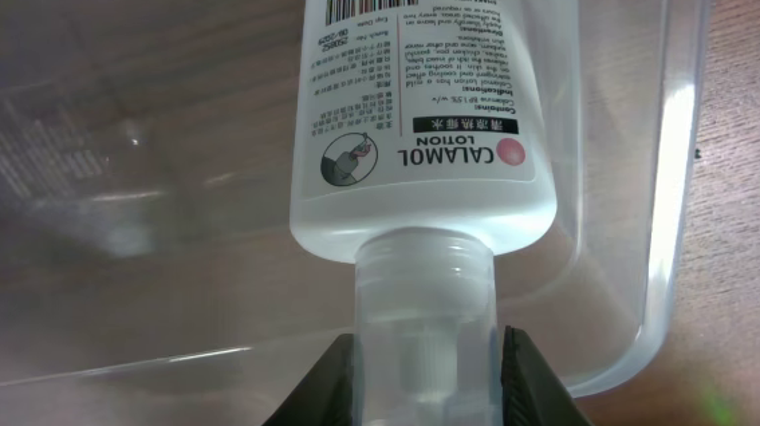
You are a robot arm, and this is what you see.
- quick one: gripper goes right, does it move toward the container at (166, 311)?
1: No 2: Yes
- 1
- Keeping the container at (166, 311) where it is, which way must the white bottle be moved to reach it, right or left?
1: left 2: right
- 1
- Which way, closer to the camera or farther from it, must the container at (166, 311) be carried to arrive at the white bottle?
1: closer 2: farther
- 1
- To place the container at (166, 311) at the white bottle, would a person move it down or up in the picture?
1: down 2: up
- 2
